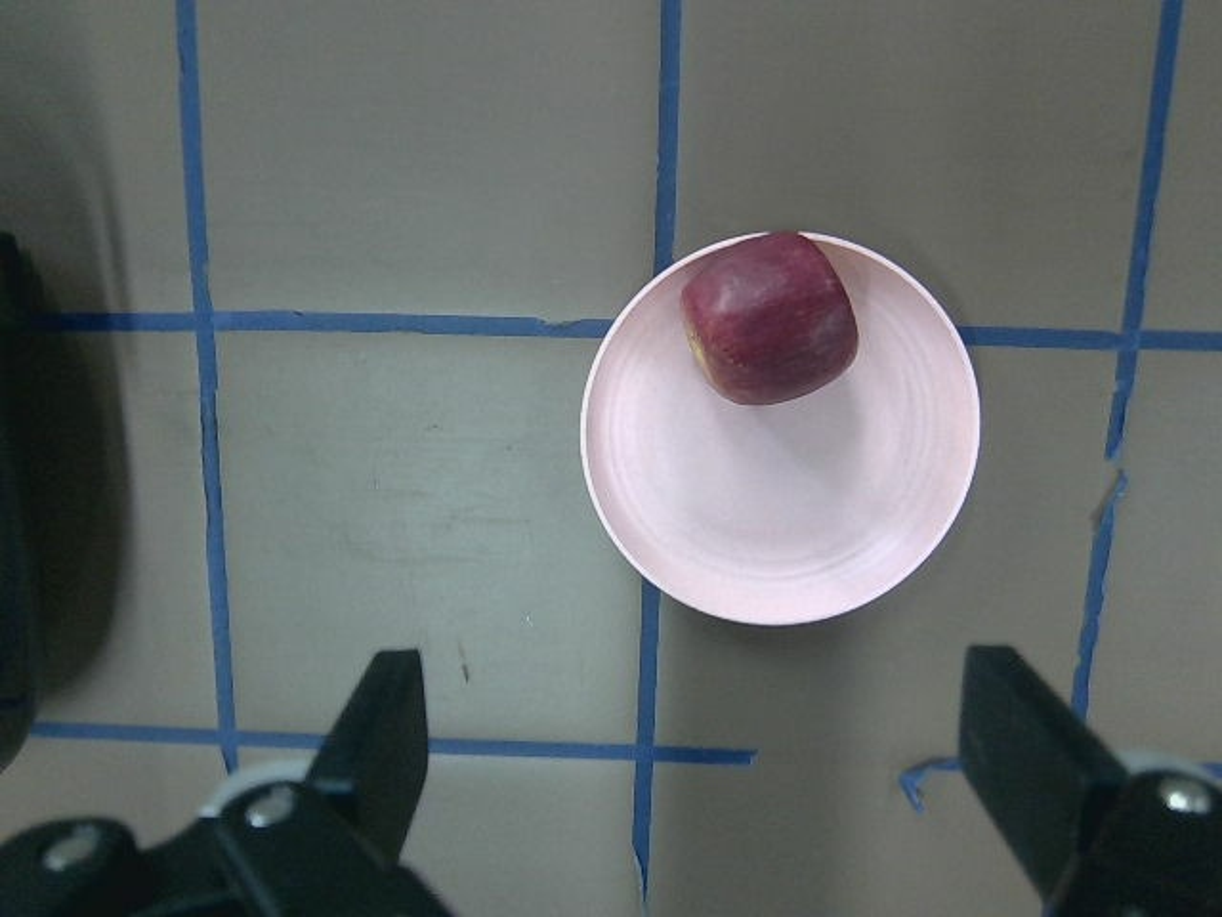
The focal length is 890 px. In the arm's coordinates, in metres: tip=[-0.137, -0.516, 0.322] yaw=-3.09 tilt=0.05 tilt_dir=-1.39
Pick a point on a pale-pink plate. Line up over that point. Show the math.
Pale-pink plate: at (778, 514)
Where the gripper would land: (666, 437)
Gap right in the image ~ 0.059 m
Gap up in the image ~ -0.043 m
Image right, in the arm's axes = (cos(yaw), sin(yaw)) = (cos(-3.09), sin(-3.09)) = (-0.999, -0.052)
Image up, in the arm's axes = (-sin(yaw), cos(yaw)) = (0.052, -0.999)
Move = gap right * image right + gap up * image up = 0.059 * (-0.999, -0.052) + (-0.043) * (0.052, -0.999) = (-0.061, 0.040) m
Target = tip + move = (-0.137, -0.516) + (-0.061, 0.040) = (-0.198, -0.476) m
Length of the move = sqrt((-0.061)**2 + 0.040**2) = 0.073 m
Lined up before the move (within 0.02 m)? 0.073 >= 0.02, so no
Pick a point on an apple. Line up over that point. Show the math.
Apple: at (770, 325)
Where the gripper would land: (666, 437)
Gap right in the image ~ 0.044 m
Gap up in the image ~ 0.058 m
Image right, in the arm's axes = (cos(yaw), sin(yaw)) = (cos(-3.09), sin(-3.09)) = (-0.999, -0.052)
Image up, in the arm's axes = (-sin(yaw), cos(yaw)) = (0.052, -0.999)
Move = gap right * image right + gap up * image up = 0.044 * (-0.999, -0.052) + 0.058 * (0.052, -0.999) = (-0.041, -0.060) m
Target = tip + move = (-0.137, -0.516) + (-0.041, -0.060) = (-0.178, -0.576) m
Length of the move = sqrt((-0.041)**2 + (-0.060)**2) = 0.073 m
Lined up before the move (within 0.02 m)? 0.073 >= 0.02, so no
